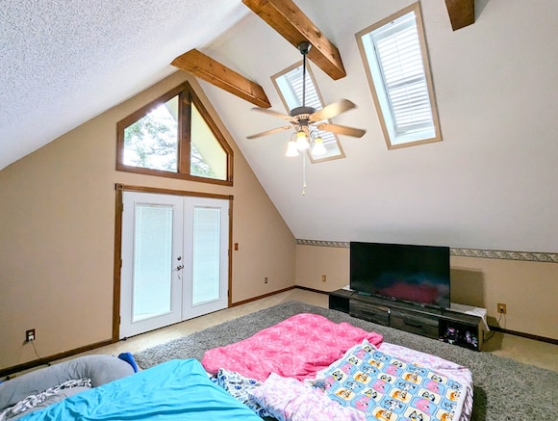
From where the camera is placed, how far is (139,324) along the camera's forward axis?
3.52 meters

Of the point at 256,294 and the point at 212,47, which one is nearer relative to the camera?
the point at 212,47

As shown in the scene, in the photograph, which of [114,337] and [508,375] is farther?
[114,337]

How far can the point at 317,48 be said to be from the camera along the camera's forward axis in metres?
2.53

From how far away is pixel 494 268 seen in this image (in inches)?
155

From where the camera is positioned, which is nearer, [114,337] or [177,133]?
[114,337]

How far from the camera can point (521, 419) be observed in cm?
209

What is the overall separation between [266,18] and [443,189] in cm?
279

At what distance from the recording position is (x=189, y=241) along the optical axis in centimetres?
404

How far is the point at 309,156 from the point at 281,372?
2.83 m

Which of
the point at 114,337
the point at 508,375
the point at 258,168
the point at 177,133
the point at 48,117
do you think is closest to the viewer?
the point at 48,117

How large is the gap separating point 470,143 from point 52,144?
14.3 ft

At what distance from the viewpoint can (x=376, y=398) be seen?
1.93 m

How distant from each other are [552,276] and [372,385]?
3076mm

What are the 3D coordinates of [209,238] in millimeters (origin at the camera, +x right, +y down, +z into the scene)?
(-1090, 434, 4329)

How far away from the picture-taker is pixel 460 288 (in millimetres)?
4174

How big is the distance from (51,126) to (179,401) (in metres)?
2.18

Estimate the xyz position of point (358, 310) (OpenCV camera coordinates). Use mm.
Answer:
(1160, 1472, 4177)

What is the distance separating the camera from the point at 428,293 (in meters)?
3.89

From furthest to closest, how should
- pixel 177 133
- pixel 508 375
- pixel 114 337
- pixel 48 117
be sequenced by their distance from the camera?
pixel 177 133, pixel 114 337, pixel 508 375, pixel 48 117

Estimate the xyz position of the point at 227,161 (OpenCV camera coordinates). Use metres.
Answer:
(-0.87, -0.82, 4.69)

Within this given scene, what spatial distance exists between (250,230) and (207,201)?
42.3 inches

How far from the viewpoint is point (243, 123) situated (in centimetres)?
424
